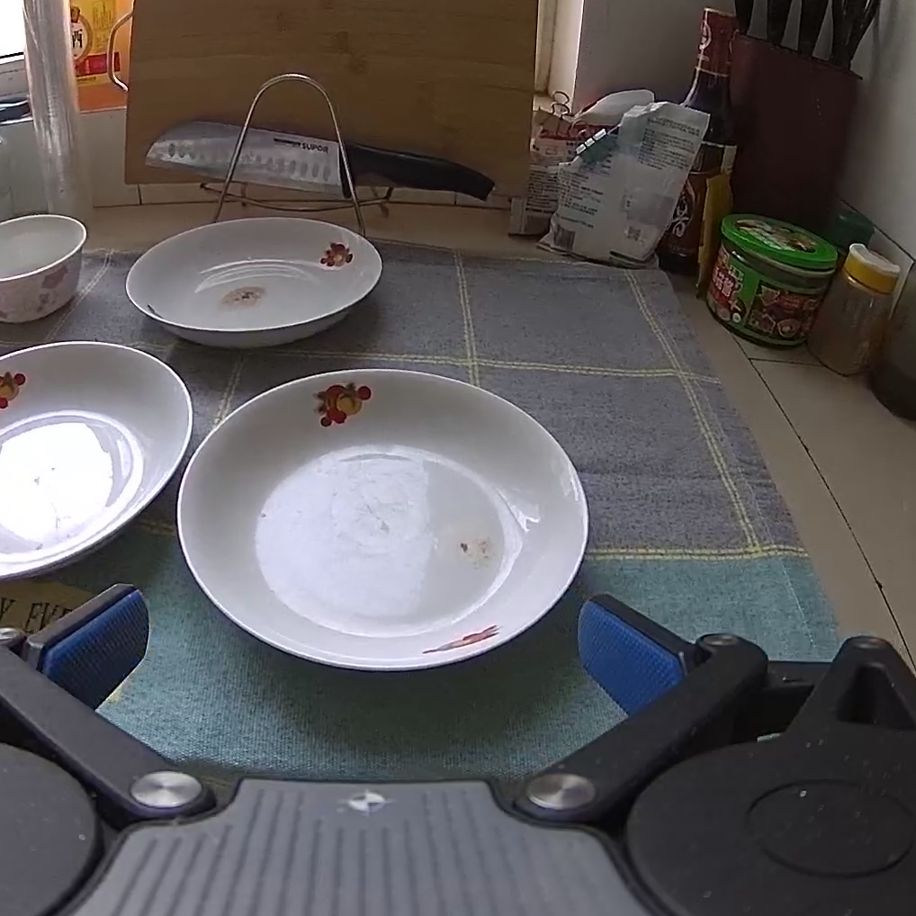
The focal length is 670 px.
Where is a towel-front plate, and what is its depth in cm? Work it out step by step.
Pixel: (383, 516)
Endpoints: (178, 519), (587, 519)
Size in the image = 587 - 178 = 409 px
Real size ≈ 18.2 cm
Depth = focal length × real size / size in the image = 670 × 18.2 / 409 = 29.8 cm
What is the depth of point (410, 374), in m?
0.368
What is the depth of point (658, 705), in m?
0.071
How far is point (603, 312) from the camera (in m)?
0.491
